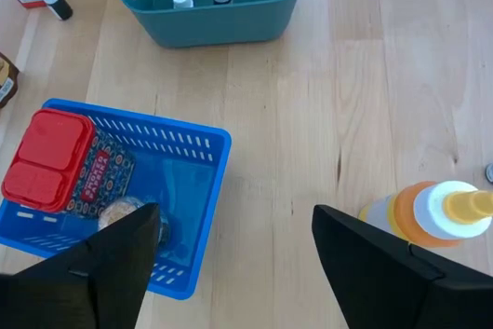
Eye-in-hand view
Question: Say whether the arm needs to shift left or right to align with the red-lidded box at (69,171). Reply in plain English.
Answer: The red-lidded box at (69,171)? left.

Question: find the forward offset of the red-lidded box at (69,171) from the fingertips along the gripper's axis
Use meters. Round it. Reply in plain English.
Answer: 0.08m along the approach axis.

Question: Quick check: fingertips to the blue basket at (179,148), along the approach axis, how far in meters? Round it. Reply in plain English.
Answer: 0.14m or so.

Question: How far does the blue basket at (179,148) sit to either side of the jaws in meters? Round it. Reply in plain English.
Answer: Best guess: 0.03m left.

